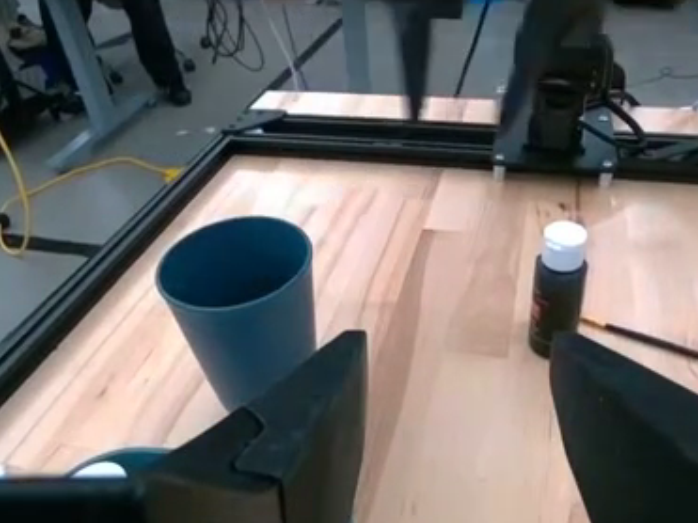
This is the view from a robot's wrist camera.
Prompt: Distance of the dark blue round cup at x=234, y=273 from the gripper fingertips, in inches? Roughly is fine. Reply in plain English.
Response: Straight-line range from the fingertips to the dark blue round cup at x=234, y=273: 11 in.

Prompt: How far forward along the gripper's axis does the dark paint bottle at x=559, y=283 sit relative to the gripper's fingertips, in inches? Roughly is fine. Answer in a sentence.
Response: The gripper's remaining advance to be level with the dark paint bottle at x=559, y=283 is 10 in.

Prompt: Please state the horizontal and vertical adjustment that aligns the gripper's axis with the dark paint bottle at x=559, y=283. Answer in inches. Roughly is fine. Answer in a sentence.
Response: The alignment correction needed for the dark paint bottle at x=559, y=283 in the tool frame is 3 in right and 4 in down.

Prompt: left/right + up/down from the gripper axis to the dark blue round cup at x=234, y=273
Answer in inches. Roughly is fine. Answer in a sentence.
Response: In the tool frame, pointing the fingers straight at the dark blue round cup at x=234, y=273 calls for a shift of 5 in left and 3 in down.

